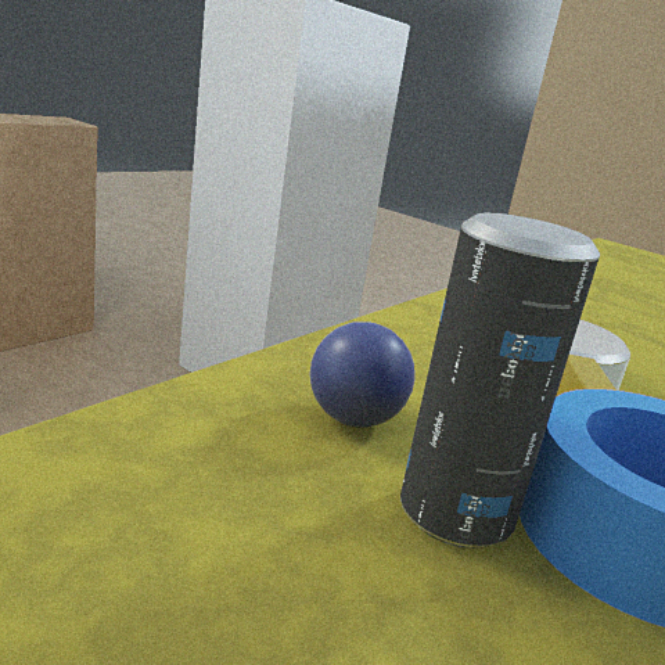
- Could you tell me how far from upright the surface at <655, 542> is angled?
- about 0 degrees
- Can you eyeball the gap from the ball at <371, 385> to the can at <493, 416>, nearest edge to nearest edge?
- about 0.033m
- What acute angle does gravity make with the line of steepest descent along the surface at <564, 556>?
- about 0 degrees
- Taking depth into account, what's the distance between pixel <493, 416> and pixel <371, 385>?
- about 0.089m
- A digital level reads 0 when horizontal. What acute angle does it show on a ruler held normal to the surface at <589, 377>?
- about 89 degrees
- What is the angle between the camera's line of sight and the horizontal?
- about 22 degrees
